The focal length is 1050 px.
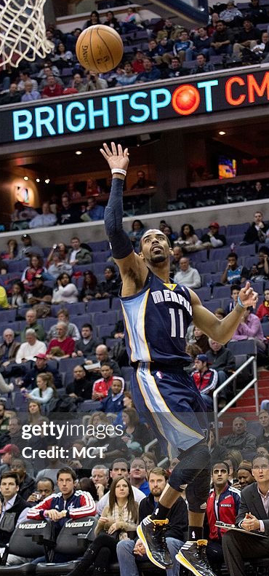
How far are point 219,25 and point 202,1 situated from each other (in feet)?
47.9

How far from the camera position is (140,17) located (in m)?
27.6

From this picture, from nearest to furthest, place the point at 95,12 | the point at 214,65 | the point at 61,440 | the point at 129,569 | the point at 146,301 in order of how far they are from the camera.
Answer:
1. the point at 146,301
2. the point at 129,569
3. the point at 61,440
4. the point at 214,65
5. the point at 95,12

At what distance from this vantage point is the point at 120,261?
6135 mm

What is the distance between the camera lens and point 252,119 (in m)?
23.5

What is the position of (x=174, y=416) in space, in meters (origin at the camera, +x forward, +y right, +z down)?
(6.08, 0.23, 0.75)

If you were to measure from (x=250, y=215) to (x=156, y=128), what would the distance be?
3198 millimetres

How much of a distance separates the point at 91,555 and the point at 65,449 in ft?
8.39

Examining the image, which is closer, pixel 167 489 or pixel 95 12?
pixel 167 489

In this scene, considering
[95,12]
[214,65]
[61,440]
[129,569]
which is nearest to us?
[129,569]

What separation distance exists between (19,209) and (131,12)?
20.1 feet

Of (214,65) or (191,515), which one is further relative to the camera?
(214,65)

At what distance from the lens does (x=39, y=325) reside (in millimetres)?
18227

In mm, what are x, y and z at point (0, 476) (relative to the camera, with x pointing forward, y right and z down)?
(12907, -1653, 2320)

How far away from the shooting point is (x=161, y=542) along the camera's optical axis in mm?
6297

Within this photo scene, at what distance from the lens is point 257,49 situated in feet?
72.5

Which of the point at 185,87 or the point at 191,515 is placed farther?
the point at 185,87

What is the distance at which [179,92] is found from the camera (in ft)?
74.2

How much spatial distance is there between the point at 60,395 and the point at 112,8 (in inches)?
658

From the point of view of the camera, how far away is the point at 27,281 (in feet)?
67.5

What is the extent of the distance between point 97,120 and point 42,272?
14.6 feet

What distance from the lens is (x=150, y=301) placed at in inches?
241

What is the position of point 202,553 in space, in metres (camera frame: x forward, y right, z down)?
(6.51, 0.42, 1.65)
